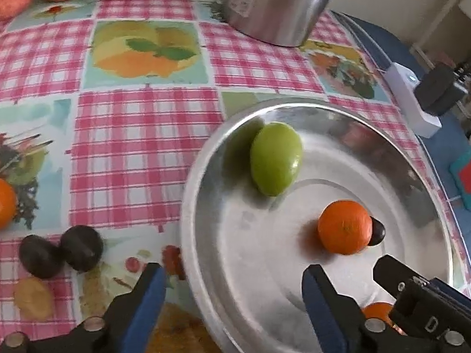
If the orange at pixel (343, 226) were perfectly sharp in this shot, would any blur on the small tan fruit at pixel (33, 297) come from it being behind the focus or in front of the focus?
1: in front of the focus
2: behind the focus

1

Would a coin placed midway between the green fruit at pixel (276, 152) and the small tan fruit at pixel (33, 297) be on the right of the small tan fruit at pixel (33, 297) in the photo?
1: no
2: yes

2

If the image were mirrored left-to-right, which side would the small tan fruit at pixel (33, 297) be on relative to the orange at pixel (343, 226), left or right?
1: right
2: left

1

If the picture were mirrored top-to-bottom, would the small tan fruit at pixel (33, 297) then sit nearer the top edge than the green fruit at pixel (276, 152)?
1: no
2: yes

2

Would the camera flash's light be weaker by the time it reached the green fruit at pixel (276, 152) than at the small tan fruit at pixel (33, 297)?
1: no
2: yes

2

